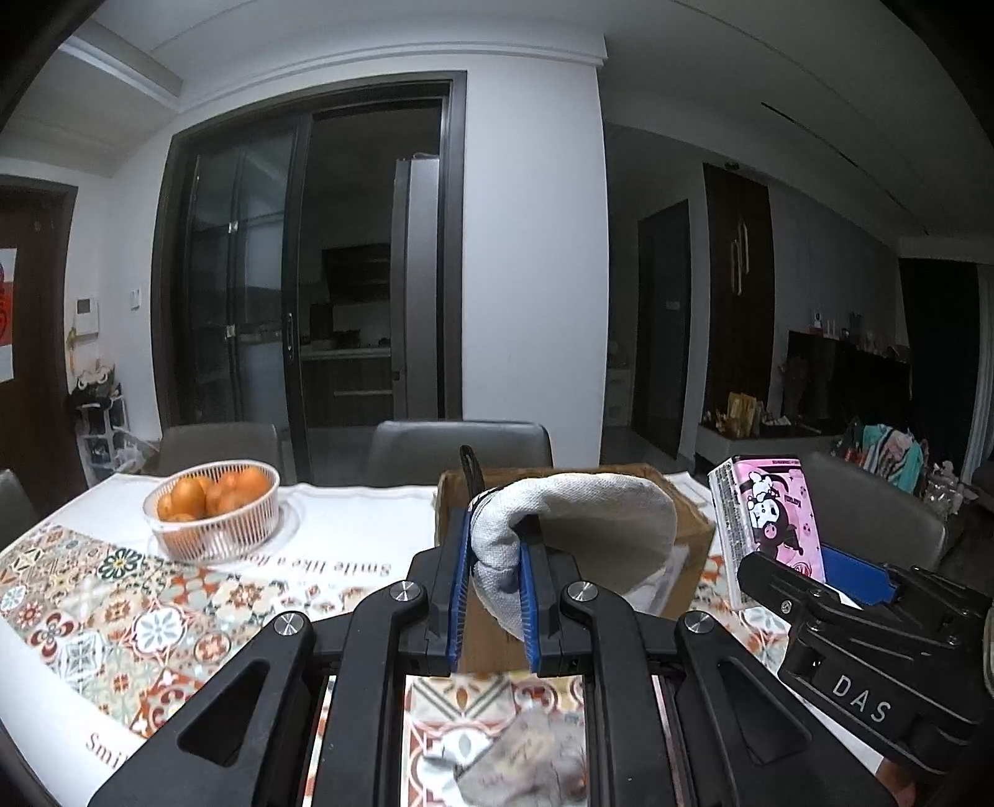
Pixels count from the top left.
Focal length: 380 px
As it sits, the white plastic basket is 63 millimeters tall.
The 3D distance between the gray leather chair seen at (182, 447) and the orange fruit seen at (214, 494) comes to 317 millimeters.
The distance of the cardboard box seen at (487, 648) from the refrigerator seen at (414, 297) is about 1492 millimeters.
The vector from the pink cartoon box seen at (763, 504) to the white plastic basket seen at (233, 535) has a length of 581 millimeters.
